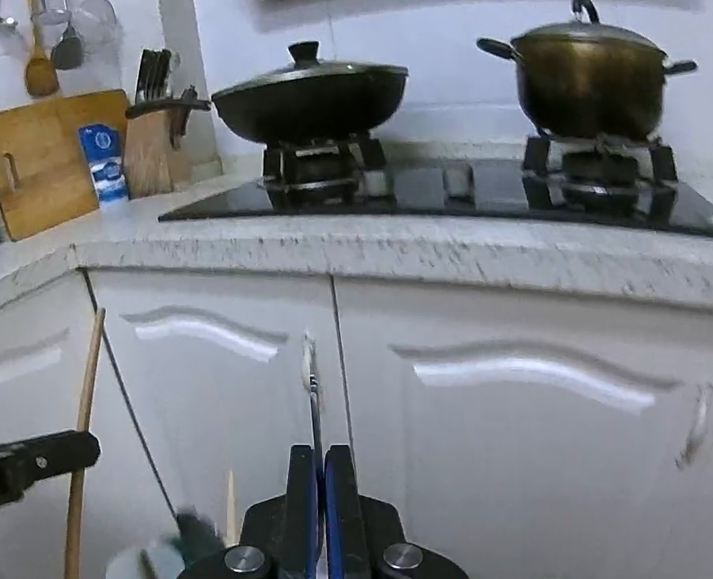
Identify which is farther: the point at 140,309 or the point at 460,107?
the point at 460,107

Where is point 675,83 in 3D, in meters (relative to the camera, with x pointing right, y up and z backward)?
(0.617, 0.407, -0.730)

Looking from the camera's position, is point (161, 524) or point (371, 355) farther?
point (161, 524)

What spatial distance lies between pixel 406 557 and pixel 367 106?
69.8cm

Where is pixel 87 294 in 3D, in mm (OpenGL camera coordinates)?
(-442, -1, -719)

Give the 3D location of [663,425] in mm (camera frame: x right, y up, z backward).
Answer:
(328, -133, -427)

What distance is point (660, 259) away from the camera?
14.15 inches

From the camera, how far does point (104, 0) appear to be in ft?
3.027

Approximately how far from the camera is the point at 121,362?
767 millimetres

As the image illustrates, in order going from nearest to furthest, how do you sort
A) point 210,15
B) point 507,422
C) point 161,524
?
point 507,422, point 161,524, point 210,15

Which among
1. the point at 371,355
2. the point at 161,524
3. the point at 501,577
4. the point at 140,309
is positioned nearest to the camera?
the point at 371,355

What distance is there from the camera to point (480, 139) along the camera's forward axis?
0.951 m

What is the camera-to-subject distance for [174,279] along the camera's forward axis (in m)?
0.627

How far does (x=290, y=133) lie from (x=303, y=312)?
314mm

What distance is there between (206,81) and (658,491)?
125.9 cm

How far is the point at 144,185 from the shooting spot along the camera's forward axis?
1.012 m

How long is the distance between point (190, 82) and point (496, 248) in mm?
965

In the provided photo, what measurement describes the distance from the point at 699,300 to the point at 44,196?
110.6 cm

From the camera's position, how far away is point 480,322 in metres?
0.478

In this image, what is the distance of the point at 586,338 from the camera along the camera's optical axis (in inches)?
17.15

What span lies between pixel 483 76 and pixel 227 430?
32.22 inches

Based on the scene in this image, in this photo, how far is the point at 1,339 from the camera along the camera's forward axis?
1.870ft

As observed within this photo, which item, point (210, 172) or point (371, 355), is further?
point (210, 172)
